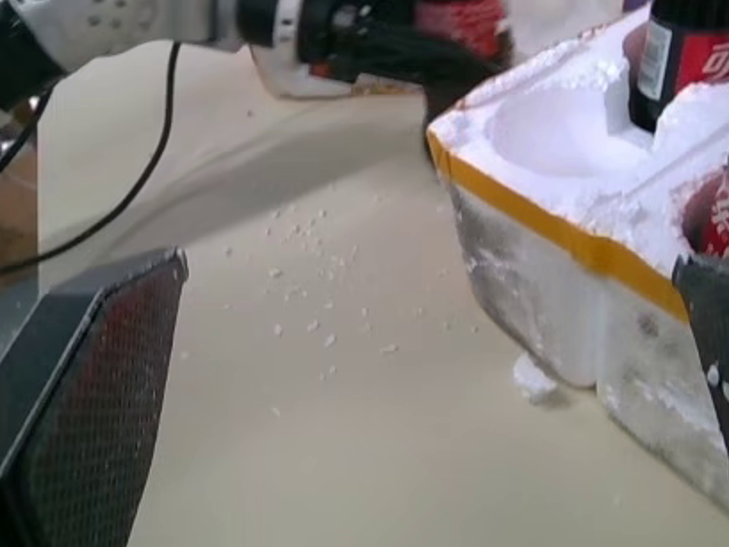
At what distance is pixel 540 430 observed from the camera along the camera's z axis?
0.299 meters

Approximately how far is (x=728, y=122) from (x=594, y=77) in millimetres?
70

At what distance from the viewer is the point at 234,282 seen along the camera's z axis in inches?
15.56

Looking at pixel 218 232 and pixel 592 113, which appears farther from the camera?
pixel 218 232

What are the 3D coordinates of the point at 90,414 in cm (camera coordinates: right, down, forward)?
(-2.7, 1.4, 6.9)

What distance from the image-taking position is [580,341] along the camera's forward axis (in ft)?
0.897

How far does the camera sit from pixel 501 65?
0.388 meters

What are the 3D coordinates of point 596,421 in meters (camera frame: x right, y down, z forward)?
(0.095, 0.061, 0.297)

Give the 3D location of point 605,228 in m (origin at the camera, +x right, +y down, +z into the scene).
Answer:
(0.076, -0.014, 0.226)

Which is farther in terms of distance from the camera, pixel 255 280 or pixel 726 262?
pixel 255 280

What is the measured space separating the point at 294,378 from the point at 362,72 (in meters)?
0.168

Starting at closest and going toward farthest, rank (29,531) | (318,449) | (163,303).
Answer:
(29,531)
(163,303)
(318,449)

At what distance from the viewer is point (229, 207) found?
446 millimetres

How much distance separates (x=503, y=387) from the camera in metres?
0.318

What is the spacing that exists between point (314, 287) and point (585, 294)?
16.8cm

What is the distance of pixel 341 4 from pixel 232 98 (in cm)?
20.7

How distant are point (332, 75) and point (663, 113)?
0.175 metres

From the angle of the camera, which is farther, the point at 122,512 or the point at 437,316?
the point at 437,316

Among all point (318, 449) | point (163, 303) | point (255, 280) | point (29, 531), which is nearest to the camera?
point (29, 531)

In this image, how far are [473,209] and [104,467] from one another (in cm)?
22.9

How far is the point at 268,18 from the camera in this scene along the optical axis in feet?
1.218

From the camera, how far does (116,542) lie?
0.075 metres

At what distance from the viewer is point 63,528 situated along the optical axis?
2.52 inches
